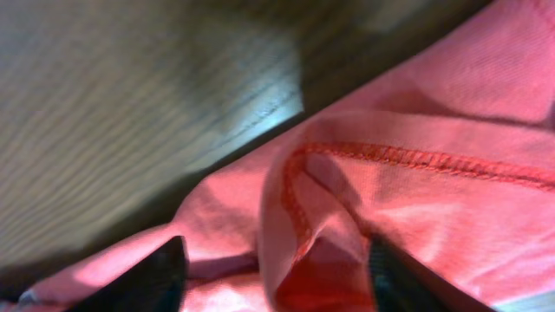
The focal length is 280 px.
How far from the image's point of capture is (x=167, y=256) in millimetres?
79

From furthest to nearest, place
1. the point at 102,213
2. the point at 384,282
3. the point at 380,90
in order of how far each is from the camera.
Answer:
1. the point at 102,213
2. the point at 380,90
3. the point at 384,282

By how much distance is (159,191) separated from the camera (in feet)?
0.478

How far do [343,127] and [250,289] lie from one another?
102 millimetres

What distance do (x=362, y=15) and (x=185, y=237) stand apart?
131mm

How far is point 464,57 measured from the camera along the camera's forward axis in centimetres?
9.5

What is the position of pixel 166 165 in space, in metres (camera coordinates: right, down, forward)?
(-0.053, 0.005, 0.137)

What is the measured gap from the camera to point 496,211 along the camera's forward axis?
122 millimetres

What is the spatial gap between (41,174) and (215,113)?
110 mm

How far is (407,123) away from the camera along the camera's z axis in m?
0.106

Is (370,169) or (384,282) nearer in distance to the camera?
(384,282)

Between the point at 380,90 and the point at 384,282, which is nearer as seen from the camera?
the point at 384,282

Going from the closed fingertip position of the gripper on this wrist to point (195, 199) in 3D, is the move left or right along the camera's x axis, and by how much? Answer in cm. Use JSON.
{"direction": "left", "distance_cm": 3.9}

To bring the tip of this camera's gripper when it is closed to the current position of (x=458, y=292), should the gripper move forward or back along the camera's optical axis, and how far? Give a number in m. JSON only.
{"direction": "back", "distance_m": 0.036}

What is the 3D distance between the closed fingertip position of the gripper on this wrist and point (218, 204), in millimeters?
52

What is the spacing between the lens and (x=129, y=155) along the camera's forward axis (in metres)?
0.137

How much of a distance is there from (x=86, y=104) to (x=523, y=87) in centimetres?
17.4

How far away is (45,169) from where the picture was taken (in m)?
0.149

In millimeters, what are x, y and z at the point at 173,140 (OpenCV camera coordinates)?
(-46, -6, 129)

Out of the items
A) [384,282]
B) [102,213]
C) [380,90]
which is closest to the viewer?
[384,282]

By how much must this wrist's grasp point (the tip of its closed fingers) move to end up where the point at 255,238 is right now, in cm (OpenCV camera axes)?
(-1.0, 0.7, 4.7)

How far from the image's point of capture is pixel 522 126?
10.4cm

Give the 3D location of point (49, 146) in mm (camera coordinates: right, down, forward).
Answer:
(-114, -4, 141)

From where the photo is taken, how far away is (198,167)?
0.135 meters

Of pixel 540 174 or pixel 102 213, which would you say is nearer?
pixel 540 174

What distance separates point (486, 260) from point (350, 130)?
9.8 centimetres

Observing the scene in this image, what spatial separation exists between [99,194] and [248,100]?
103 millimetres
